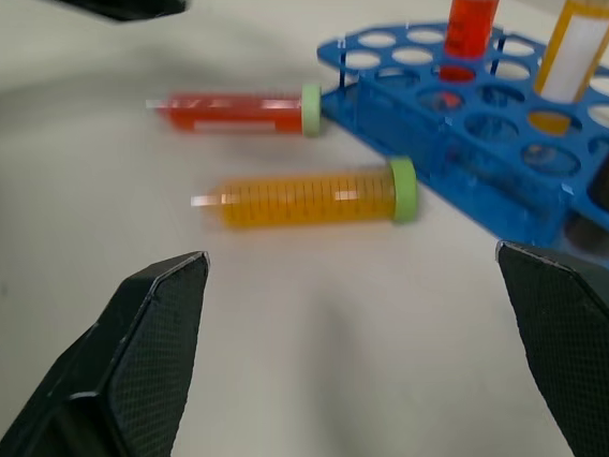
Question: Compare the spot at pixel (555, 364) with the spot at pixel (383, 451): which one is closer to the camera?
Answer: The spot at pixel (555, 364)

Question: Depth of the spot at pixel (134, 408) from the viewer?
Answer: 6.1 centimeters

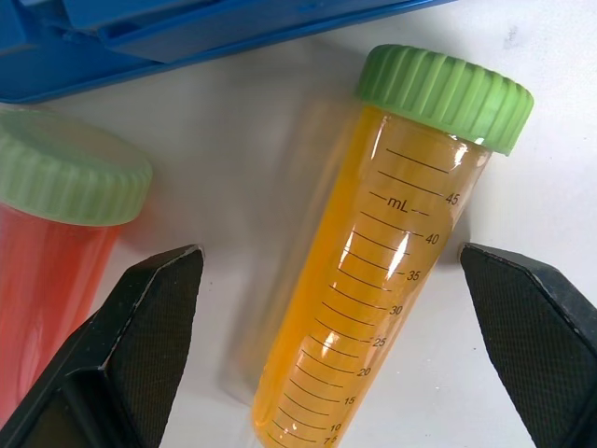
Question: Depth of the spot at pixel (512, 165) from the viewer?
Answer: 9.5 centimeters

